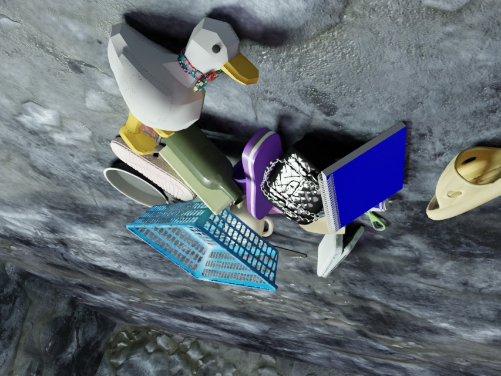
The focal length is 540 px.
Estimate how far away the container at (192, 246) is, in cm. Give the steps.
Edges: (156, 205), (276, 290)
True span parallel to the image plane ≈ 34.3 cm
Apparent span = √((276 − 156)² + (290 − 205)²) = 147 px
Distance from the camera = focal length × true span / apparent span = 540 × 34.3 / 147 = 126.0 cm
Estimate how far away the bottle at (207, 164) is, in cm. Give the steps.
Edges: (167, 136), (241, 200)
True span parallel to the image plane ≈ 19.0 cm
Apparent span = √((241 − 167)² + (200 − 136)²) = 98 px
Distance from the camera = focal length × true span / apparent span = 540 × 19.0 / 98 = 104.7 cm
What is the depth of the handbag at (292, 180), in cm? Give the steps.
Edges: (275, 207), (333, 159)
True span parallel to the image plane ≈ 14.1 cm
Apparent span = √((333 − 275)² + (207 − 159)²) = 75 px
Distance from the camera = focal length × true span / apparent span = 540 × 14.1 / 75 = 101.5 cm
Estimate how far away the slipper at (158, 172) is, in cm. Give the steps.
Edges: (113, 139), (195, 197)
True span parallel to the image plane ≈ 23.1 cm
Apparent span = √((195 − 113)² + (197 − 139)²) = 100 px
Distance from the camera = focal length × true span / apparent span = 540 × 23.1 / 100 = 124.7 cm
